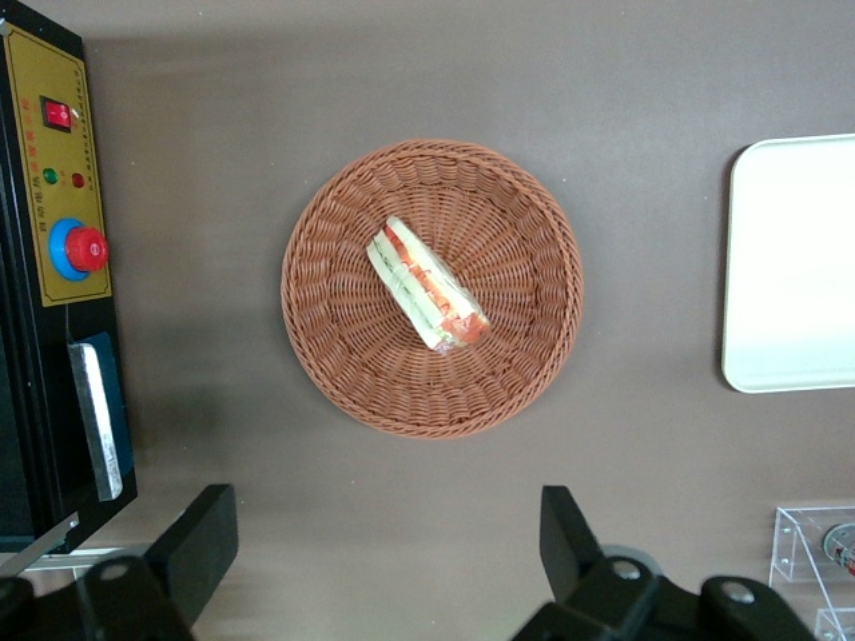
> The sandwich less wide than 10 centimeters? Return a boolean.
true
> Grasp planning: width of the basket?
about 30.0 centimeters
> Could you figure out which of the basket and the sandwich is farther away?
the basket
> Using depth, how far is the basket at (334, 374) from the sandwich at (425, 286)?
about 15.7 centimeters
